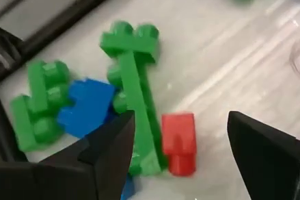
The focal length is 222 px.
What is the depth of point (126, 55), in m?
0.238
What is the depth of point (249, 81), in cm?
24.0
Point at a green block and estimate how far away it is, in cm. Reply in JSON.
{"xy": [37, 102], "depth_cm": 24.1}
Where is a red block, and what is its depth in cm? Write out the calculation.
Position in the image: (178, 143)
Edges: (178, 113), (180, 176)
Size in the image = √((180 − 178)² + (176 − 113)²) = 63 px
Physical size ≈ 5.7 cm
Depth = focal length × physical size ÷ size in the image = 222 × 5.7 ÷ 63 = 20.1 cm
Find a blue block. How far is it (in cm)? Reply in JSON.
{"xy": [89, 107], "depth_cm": 23.1}
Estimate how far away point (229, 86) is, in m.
0.243
